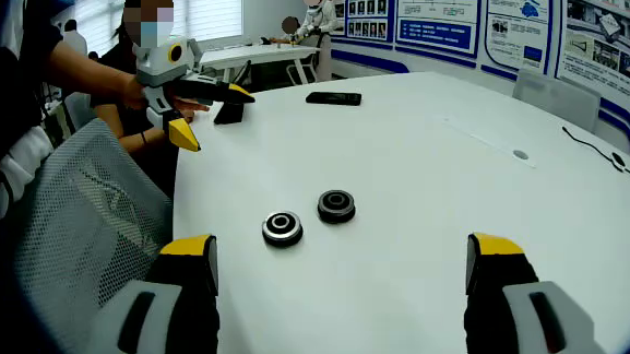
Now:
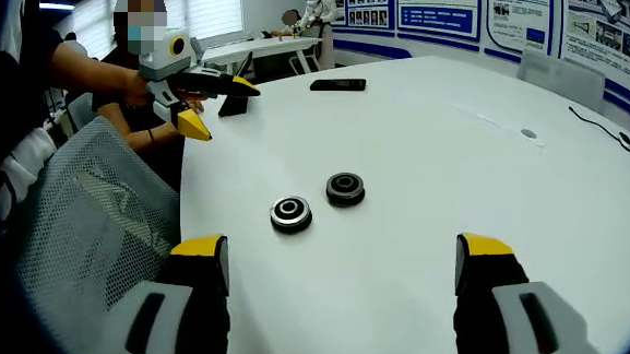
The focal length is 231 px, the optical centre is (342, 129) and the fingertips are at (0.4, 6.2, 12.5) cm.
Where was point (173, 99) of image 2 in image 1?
[166, 107]
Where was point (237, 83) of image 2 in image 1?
[233, 90]
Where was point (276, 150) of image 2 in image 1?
[270, 162]
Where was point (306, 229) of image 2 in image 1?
[297, 244]
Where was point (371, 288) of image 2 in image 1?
[361, 303]
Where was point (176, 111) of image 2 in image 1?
[168, 119]
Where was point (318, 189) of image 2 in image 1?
[310, 204]
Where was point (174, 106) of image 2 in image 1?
[166, 114]
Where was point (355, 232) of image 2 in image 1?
[346, 248]
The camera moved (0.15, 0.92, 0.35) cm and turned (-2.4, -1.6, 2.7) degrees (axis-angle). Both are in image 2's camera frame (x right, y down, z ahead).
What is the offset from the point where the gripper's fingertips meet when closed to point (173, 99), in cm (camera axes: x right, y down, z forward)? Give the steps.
Match in image 1: (166, 107)
Lens distortion: too large to triangulate
Depth: about 23.2 cm
Right of the camera: about -21.2 cm
Down from the camera: about -3.7 cm
From the fingertips = (right, down, depth) - fingertips = (-21.2, -3.7, 23.2) - (0.4, 6.2, 12.5) = (-21.6, -9.9, 10.7) cm
Is that point where the fingertips would close? no
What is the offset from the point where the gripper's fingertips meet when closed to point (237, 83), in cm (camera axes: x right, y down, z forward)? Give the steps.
Match in image 1: (233, 90)
Lens distortion: small
With the camera's turn undone = (233, 90) rotated by (2.4, 1.6, -2.7) degrees = (238, 86)
Parallax in y = 86 - 83 = 3 px, too small to triangulate
Depth: about 27.7 cm
Right of the camera: about -13.7 cm
Down from the camera: about -6.0 cm
From the fingertips = (right, down, depth) - fingertips = (-13.7, -6.0, 27.7) - (0.4, 6.2, 12.5) = (-14.1, -12.2, 15.2) cm
Is that point where the fingertips would close? no
